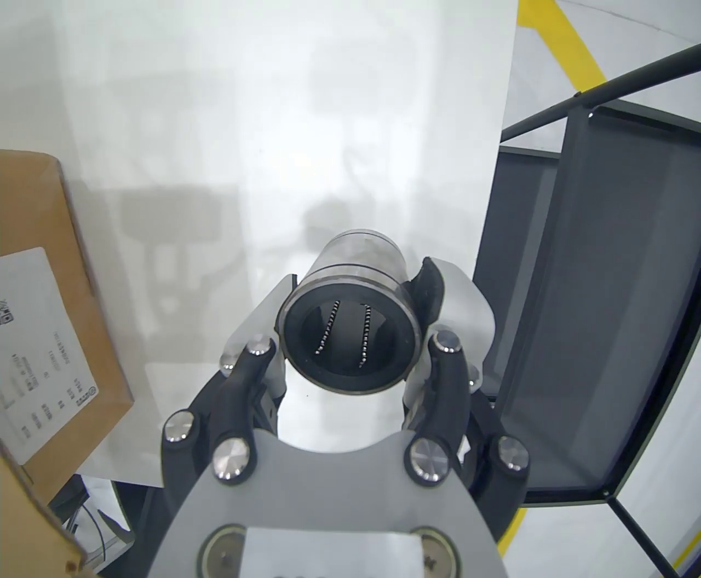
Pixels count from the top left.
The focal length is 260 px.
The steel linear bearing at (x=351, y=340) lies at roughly four inches from the camera.
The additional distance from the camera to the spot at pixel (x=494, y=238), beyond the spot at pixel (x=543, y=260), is fourteen inches.
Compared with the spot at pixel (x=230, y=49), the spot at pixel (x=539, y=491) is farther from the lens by sixteen inches.
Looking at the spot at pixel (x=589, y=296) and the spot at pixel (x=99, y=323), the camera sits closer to the spot at pixel (x=99, y=323).
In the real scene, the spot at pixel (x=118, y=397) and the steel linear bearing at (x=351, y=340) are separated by ten inches, point to point.
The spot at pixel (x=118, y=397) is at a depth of nine inches.
